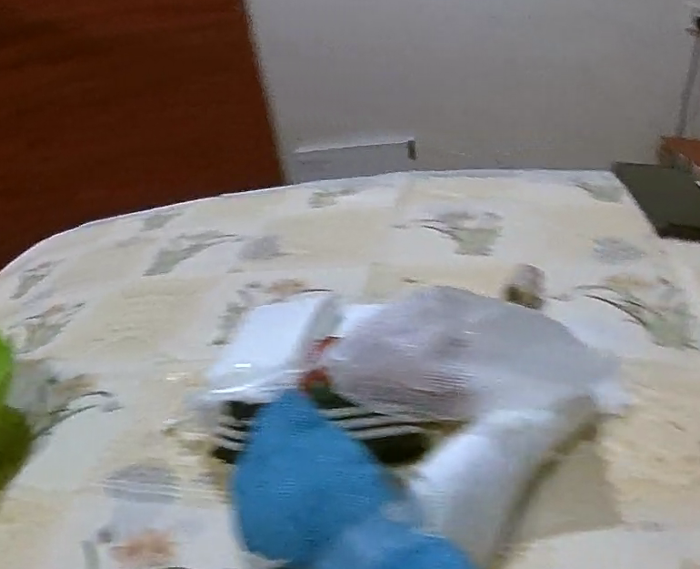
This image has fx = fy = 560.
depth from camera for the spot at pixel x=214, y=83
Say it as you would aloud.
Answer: One hundred forty-eight centimetres
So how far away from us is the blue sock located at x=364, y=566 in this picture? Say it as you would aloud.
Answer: Thirteen centimetres
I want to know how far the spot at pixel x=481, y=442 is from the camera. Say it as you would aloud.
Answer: Seventeen centimetres
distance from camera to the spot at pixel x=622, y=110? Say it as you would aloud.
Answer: One hundred fifty-two centimetres
